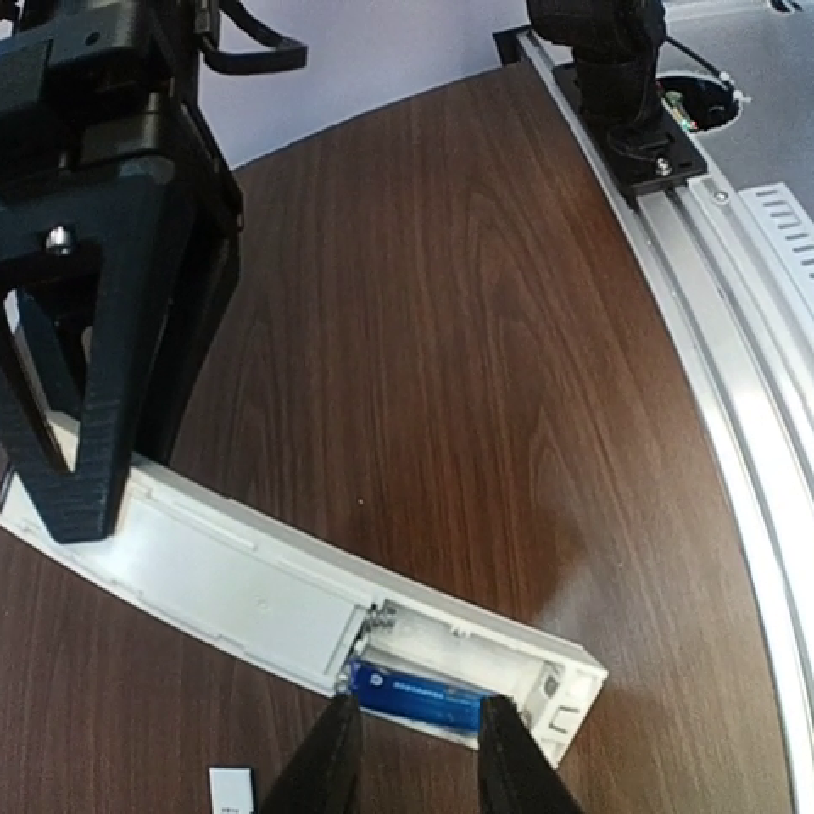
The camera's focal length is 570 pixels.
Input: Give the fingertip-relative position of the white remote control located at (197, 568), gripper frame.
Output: left 48 millimetres; up 11 millimetres; forward 28 millimetres
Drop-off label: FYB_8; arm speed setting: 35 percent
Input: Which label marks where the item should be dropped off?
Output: The drop-off label is FYB_8.
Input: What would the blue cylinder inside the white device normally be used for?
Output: It is a battery, normally used to power small electronic devices.
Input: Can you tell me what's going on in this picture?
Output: A black robot gripper holds a long white device with an open battery compartment over a dark wood-grain surface, with black gripper fingers at the bottom edge near the battery inside.
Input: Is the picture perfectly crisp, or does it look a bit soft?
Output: A bit soft and grainy
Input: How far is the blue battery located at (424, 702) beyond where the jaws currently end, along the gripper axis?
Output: about 16 millimetres
